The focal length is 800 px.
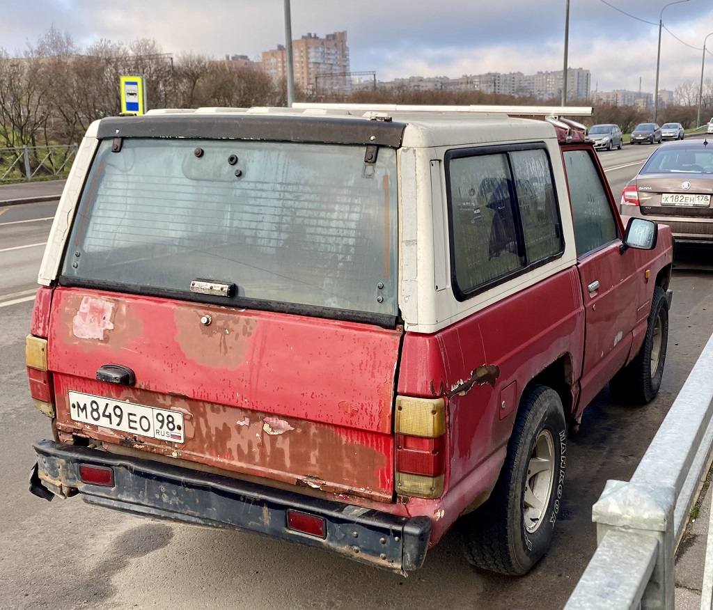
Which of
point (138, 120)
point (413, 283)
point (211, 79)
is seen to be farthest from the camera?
point (211, 79)

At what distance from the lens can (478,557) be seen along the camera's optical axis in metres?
3.25

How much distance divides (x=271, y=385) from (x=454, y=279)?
0.74 meters

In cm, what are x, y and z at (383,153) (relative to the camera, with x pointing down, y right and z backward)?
(-52, 9, -273)

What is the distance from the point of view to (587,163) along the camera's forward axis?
455 cm

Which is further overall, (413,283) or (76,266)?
(76,266)

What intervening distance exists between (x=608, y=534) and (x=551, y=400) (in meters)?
1.95

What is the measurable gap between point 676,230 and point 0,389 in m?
8.08

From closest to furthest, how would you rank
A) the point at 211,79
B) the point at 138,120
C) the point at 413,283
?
the point at 413,283, the point at 138,120, the point at 211,79

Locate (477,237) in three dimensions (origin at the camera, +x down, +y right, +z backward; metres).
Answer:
(-0.26, 0.46, -3.02)

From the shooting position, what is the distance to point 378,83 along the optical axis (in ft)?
203

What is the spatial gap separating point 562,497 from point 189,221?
246 cm

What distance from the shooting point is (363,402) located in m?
2.67

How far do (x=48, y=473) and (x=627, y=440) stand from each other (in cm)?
341

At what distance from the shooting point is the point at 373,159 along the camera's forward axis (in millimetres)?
2738

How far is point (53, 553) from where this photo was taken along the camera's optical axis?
11.9 ft

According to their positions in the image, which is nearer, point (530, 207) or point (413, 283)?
point (413, 283)

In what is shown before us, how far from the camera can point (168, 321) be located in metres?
2.98

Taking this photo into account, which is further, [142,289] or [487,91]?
[487,91]

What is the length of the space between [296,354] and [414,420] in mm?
476

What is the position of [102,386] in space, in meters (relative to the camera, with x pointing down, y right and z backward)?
(0.32, -1.00, -3.16)

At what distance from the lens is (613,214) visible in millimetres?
4707

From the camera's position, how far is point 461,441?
2750mm
